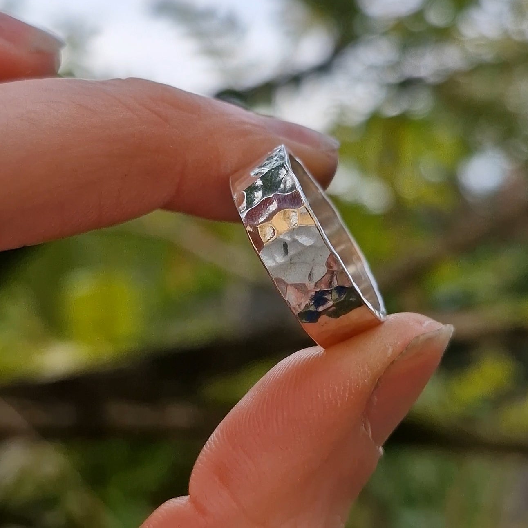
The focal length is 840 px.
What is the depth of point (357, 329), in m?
0.087
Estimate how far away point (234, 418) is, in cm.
8.7
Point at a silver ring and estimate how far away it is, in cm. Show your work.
Location: (306, 248)
Endpoints: (257, 163), (356, 333)
Size in pixels = √((356 - 257)² + (333 - 163)²) = 197 px
Physical size ≈ 2.0 cm
Depth = focal length · physical size / size in pixels = 840 · 2.0 / 197 = 8.5 cm
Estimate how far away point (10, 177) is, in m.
0.086
